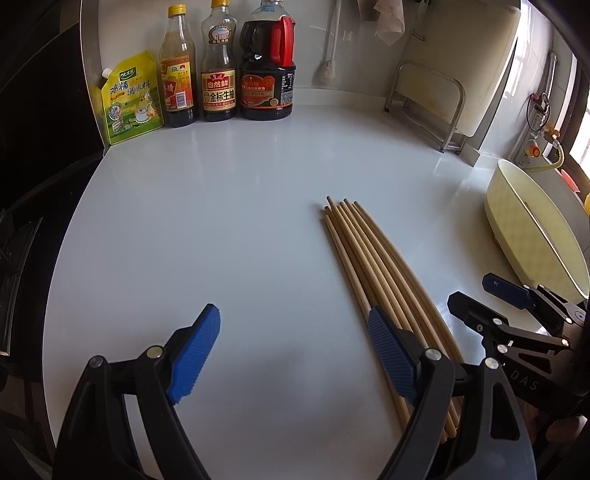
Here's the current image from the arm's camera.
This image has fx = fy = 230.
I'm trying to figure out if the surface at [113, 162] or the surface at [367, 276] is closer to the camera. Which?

The surface at [367, 276]

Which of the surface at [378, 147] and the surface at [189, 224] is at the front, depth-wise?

The surface at [189, 224]

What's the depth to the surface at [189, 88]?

Approx. 11.2 in

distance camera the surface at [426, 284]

Approx. 7.1 in

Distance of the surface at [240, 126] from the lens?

Approx. 13.3 in

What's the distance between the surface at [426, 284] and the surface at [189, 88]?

Approx. 17.3 in

